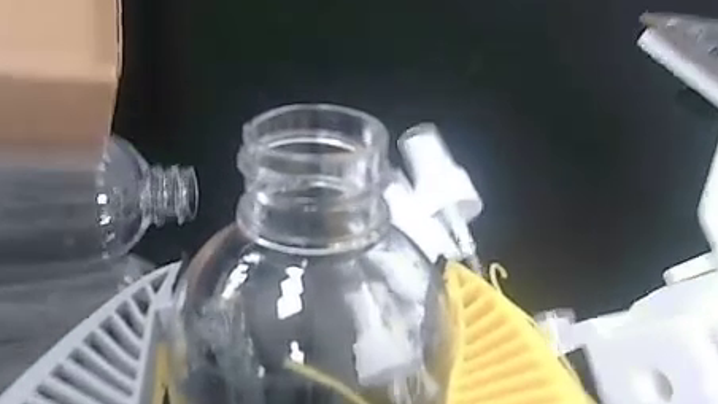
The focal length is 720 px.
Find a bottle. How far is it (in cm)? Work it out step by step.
Position in the image: (305, 325)
Edge pixels: (169, 338), (442, 338)
Size in pixels = 442 - 169 = 273 px
True size ≈ 4.2 cm
Distance = focal length * true size / size in pixels = 720 * 4.2 / 273 = 11.1 cm
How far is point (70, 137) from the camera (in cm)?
23.8
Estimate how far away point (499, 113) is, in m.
0.37
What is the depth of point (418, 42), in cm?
38.1
